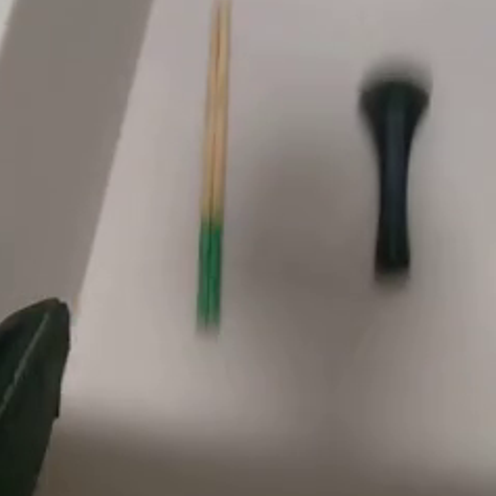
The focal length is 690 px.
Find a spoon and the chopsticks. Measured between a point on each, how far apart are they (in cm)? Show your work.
Spoon: pixel (392, 168), depth ~ 44.4 cm
Chopsticks: pixel (214, 168), depth ~ 46.3 cm
Difference across the image ~ 11.7 cm
Depth difference = 46.3 - 44.4 = 1.9 cm
Total distance = sqrt(difference across the image**2 + depth difference**2) = sqrt(11.7**2 + 1.9**2) = 11.9 cm
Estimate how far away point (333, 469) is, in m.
0.406
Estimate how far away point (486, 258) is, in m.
0.430
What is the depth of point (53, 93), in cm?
37.8
